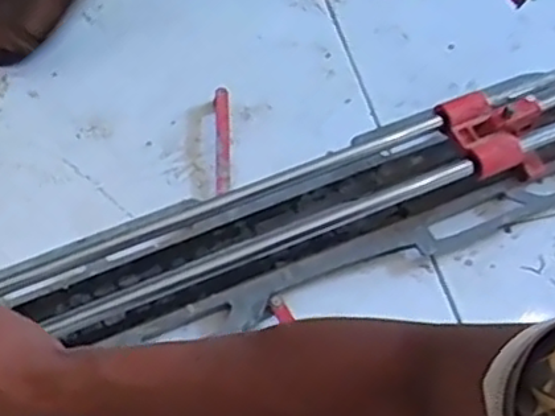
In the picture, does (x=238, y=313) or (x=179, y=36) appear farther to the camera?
(x=179, y=36)

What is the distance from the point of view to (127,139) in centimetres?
84.7

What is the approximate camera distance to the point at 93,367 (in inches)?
19.39

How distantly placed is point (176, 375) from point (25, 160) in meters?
0.417

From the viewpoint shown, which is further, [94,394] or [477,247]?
[477,247]

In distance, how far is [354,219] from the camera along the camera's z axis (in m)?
0.766

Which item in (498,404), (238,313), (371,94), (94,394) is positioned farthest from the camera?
(371,94)

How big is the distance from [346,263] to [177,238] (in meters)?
0.168

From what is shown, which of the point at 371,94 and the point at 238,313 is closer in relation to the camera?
the point at 238,313

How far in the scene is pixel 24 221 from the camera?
0.773 metres

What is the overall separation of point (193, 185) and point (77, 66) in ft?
0.686

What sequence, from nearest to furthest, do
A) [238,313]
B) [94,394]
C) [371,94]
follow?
[94,394] < [238,313] < [371,94]

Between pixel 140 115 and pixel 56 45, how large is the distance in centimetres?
13.3

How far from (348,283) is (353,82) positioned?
0.827 ft

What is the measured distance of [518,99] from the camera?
2.637ft

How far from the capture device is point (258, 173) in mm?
804

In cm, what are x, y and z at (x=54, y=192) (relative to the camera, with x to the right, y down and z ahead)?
(-23.2, -1.7, 79.9)

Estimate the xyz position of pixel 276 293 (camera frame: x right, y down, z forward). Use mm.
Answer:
(-1, 81, 745)

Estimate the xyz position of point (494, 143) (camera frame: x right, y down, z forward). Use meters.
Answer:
(0.203, -0.061, 0.763)

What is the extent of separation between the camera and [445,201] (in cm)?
80.2

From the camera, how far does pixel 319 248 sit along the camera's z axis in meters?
0.763

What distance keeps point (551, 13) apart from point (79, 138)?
0.592 metres

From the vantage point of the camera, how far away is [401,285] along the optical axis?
0.789 m
